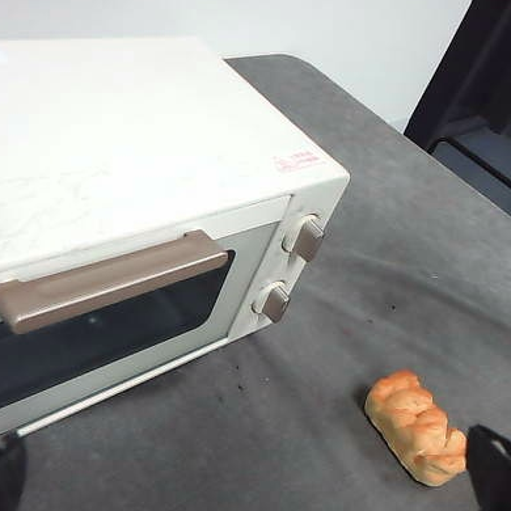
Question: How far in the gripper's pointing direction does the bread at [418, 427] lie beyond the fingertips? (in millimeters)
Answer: 339 millimeters

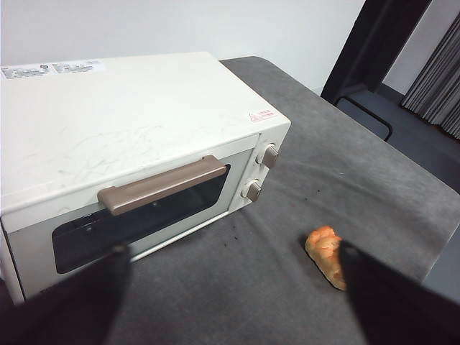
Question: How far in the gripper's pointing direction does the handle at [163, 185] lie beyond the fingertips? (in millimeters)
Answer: 190 millimeters

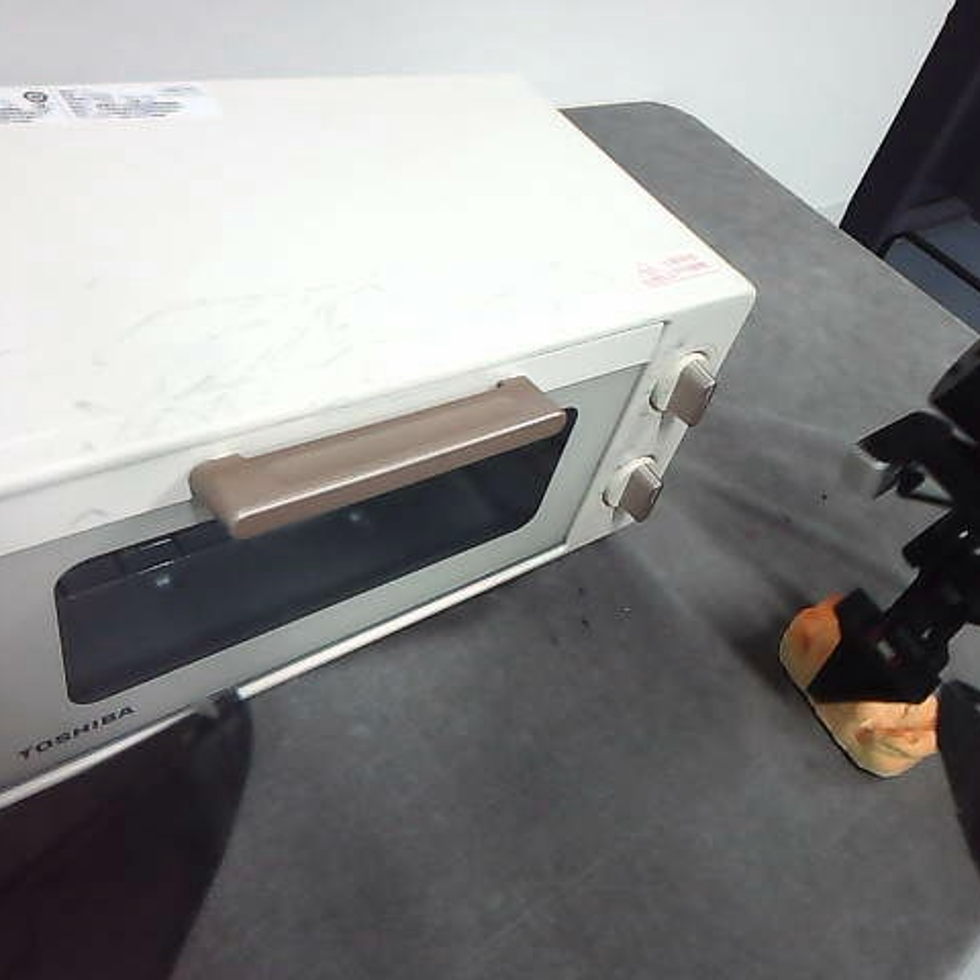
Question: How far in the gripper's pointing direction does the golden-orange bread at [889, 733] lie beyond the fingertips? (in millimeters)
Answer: 320 millimeters

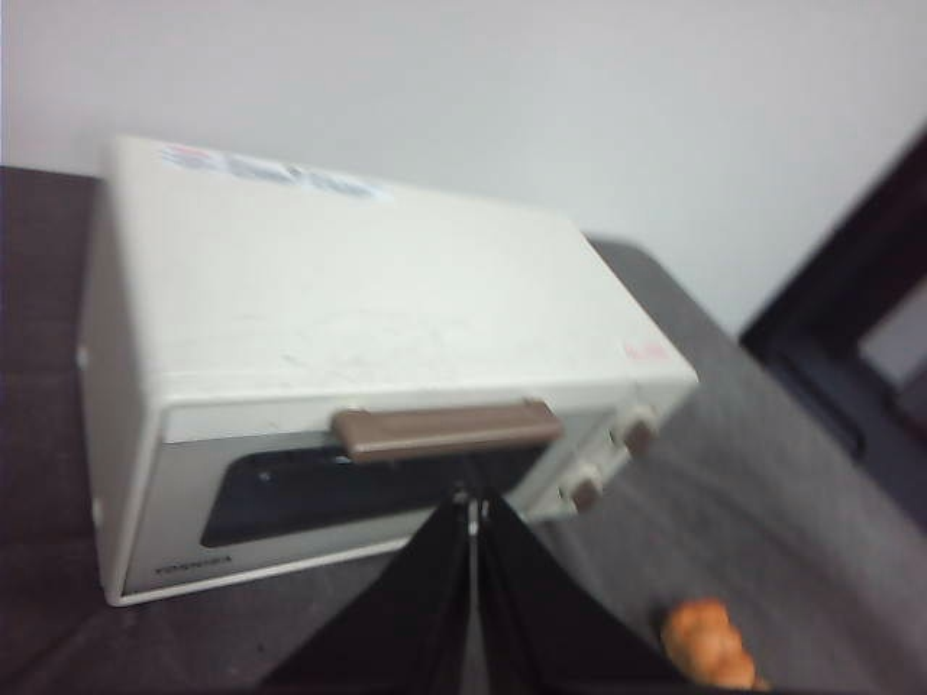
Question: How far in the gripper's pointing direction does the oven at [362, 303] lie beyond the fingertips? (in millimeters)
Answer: 247 millimeters

